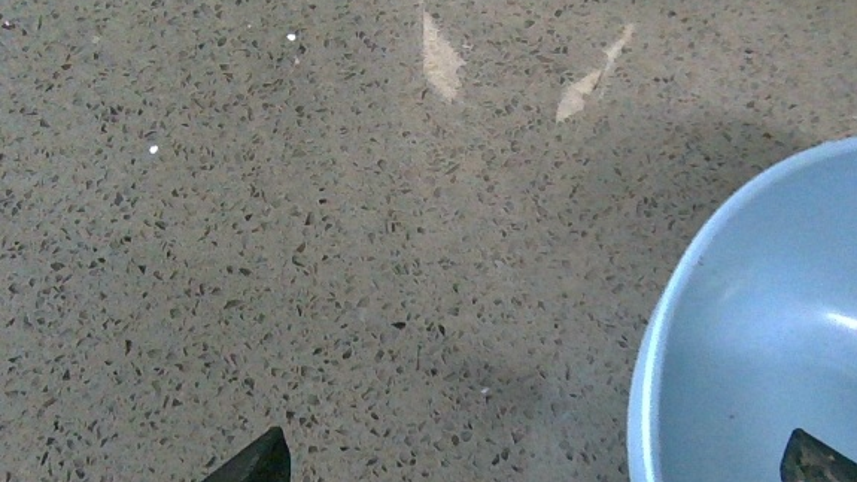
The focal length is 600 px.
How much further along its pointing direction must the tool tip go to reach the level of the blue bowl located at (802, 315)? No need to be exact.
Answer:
7 cm
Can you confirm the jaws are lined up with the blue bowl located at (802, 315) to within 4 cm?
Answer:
No
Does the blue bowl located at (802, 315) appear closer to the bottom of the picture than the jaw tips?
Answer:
No
